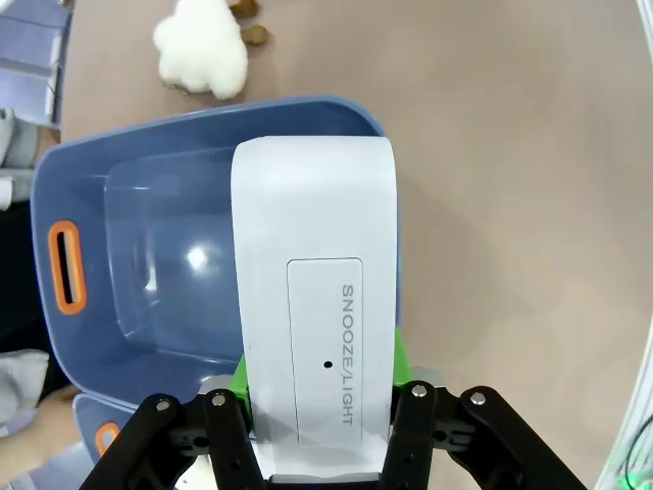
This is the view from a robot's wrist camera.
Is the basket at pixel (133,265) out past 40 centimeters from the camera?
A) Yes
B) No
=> B
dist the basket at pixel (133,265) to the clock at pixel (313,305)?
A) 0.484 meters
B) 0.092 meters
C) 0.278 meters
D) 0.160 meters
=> C
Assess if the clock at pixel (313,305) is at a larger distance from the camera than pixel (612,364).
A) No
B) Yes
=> A
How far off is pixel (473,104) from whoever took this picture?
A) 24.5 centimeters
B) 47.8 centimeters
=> A
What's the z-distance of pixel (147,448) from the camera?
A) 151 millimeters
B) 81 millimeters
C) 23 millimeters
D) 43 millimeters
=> B
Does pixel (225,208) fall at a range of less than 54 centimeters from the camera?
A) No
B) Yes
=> B
